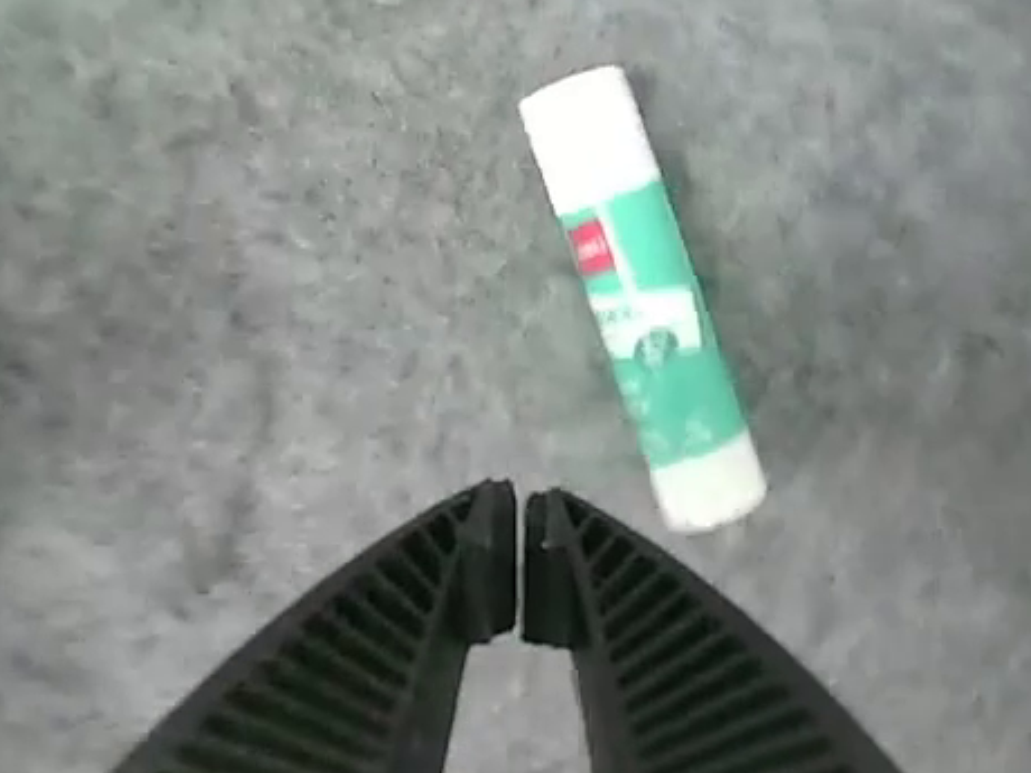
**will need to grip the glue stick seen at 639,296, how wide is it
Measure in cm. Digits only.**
1.9

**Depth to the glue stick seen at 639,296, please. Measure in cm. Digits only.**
17.4

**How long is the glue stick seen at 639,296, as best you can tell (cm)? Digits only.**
8.3

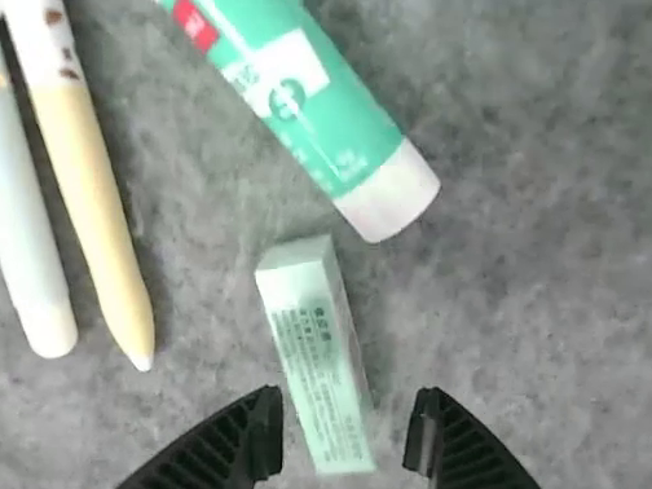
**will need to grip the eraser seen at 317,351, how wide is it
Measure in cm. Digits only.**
2.0

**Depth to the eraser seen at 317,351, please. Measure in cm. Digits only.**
13.9

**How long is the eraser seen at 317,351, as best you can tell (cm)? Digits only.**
6.3

